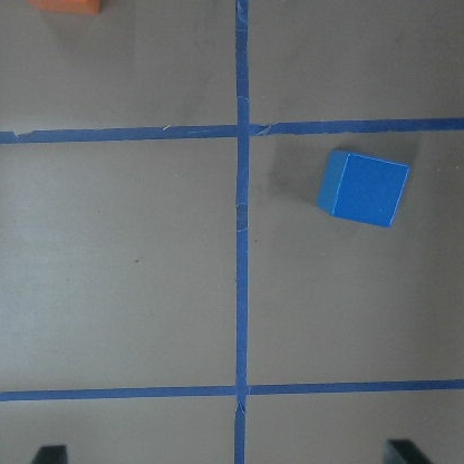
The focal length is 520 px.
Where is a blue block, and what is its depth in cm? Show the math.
Position in the image: (361, 190)
Opposite edges: (324, 179), (401, 197)
Apparent span = sqrt((401 - 324)^2 + (197 - 179)^2) = 79 px
True span ≈ 6.1 cm
Depth = focal length * true span / apparent span = 520 * 6.1 / 79 = 40.2 cm
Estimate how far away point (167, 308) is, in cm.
47.3
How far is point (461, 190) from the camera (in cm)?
44.4
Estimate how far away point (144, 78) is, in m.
0.420
